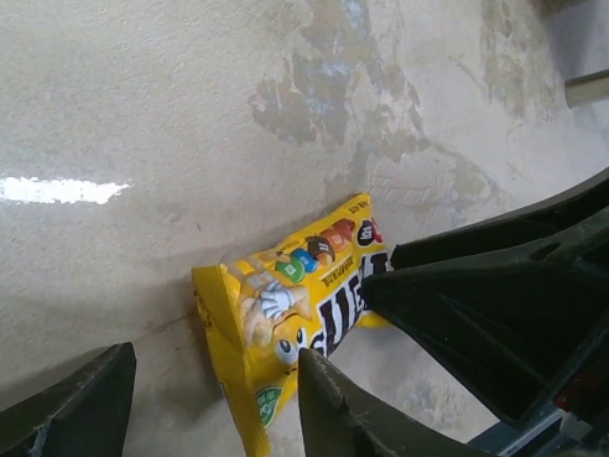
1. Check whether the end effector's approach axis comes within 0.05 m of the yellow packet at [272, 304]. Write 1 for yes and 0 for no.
1
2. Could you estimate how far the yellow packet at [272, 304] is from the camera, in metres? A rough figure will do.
0.15
